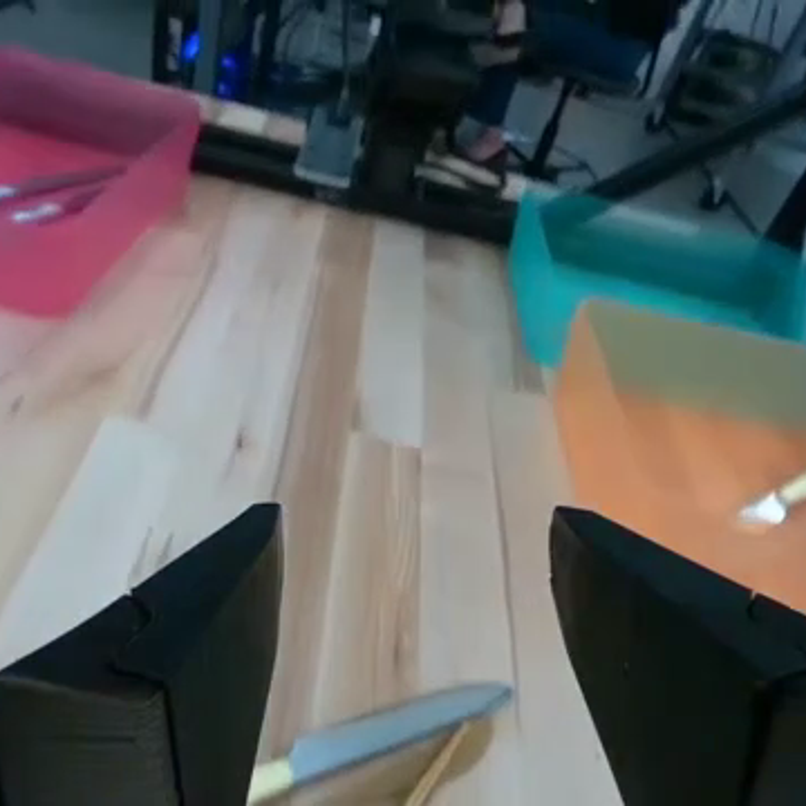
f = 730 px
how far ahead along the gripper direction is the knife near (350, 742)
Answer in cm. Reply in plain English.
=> Roughly 12 cm.
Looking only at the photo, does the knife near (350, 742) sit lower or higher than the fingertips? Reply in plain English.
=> In the photo, the knife near (350, 742) appears lower than the fingertips.
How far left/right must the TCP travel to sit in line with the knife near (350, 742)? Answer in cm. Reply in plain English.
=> It's 1 cm to the left.
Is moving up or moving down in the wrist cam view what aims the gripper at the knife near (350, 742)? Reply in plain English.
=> I'd say down.
